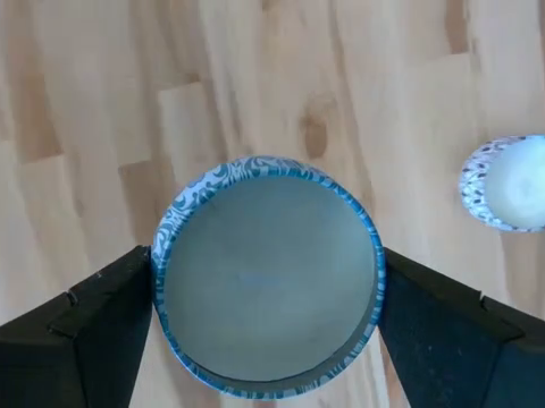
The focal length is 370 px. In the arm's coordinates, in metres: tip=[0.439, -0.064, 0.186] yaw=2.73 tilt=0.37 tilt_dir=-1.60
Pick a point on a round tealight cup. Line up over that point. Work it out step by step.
Round tealight cup: at (260, 272)
Where the gripper would land: (262, 271)
Offset right in the picture ≈ 0.001 m
Offset up in the picture ≈ 0.001 m
Picture right, in the arm's axes = (cos(yaw), sin(yaw)) = (cos(2.73), sin(2.73)) = (-0.916, 0.400)
Picture up, in the arm's axes = (-sin(yaw), cos(yaw)) = (-0.400, -0.916)
Move = offset right × picture right + offset up × picture up = 0.001 × (-0.916, 0.400) + 0.001 × (-0.400, -0.916) = (-0.001, -0.001) m
Goal = tip + move = (0.439, -0.064) + (-0.001, -0.001) = (0.438, -0.065) m
Length of the move = √((-0.001)² + (-0.001)²) = 0.001 m
Already lined up (within 0.02 m)? 0.001 < 0.02, so yes
